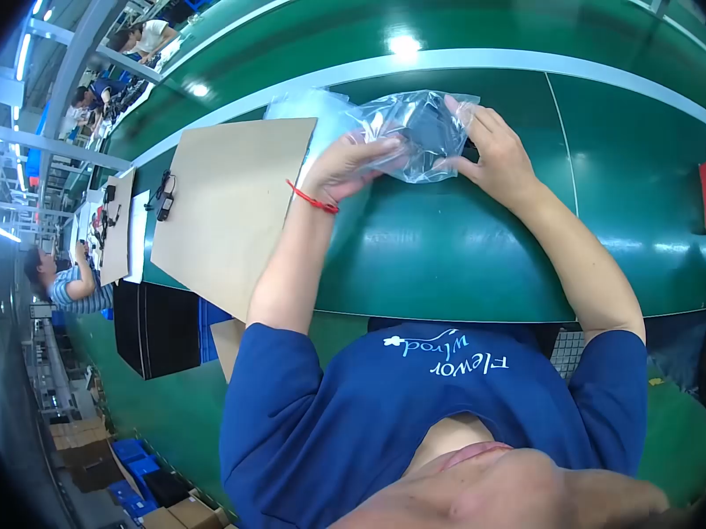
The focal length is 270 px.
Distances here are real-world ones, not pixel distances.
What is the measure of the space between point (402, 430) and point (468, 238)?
0.827 feet

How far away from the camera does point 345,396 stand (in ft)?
0.714

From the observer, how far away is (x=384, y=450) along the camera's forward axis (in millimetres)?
162

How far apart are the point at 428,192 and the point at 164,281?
66.7 centimetres

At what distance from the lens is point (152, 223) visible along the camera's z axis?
0.640 meters

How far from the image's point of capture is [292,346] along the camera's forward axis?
0.290 meters

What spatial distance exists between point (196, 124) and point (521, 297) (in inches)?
32.24

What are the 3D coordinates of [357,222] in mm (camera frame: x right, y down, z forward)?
(7, -61, 398)

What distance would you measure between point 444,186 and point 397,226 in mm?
89

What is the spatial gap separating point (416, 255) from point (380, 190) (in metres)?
0.110

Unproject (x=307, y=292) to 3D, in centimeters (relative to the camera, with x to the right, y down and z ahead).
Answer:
(-5.8, 3.6, 34.3)

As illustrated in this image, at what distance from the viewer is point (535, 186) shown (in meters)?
0.244

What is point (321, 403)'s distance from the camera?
0.687 feet

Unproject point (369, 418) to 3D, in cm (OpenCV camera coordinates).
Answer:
(1.2, 12.4, 19.3)

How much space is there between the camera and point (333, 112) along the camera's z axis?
1.346 ft

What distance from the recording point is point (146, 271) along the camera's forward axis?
652mm

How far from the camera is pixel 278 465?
152 millimetres
